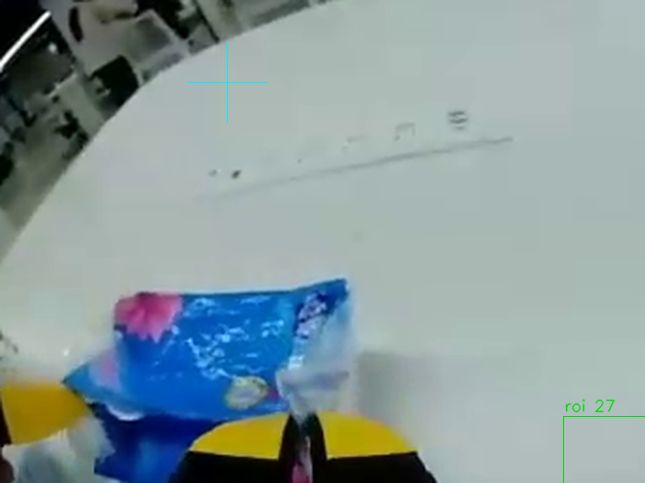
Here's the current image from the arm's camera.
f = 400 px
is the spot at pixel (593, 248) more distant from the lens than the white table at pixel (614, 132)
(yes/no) No
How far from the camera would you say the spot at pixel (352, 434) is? Roughly 9.4 cm
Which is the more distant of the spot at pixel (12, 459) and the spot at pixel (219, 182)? The spot at pixel (219, 182)
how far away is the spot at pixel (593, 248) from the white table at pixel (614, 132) Roughly 10.8 cm
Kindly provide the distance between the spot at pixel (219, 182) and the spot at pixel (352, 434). Roughly 31.0 cm
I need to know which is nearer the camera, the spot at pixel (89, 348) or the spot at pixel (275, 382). The spot at pixel (275, 382)
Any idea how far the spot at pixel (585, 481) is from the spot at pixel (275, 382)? Roughly 13.1 cm
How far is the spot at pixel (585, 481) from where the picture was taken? Roughly 10.9 cm
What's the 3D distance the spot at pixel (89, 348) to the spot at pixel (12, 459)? Roughly 12.9 cm
